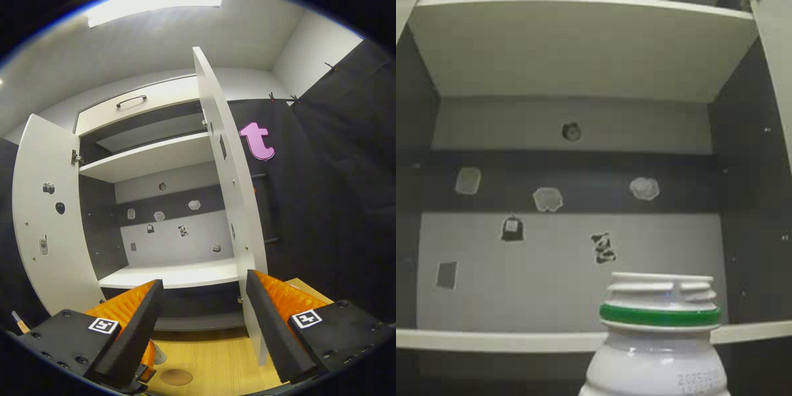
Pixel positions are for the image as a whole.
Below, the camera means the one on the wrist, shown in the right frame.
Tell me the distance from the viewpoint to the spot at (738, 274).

0.594 m

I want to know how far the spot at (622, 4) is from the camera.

0.464 m

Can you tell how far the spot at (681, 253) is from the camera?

0.672 m

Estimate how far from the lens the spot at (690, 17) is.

0.482 m

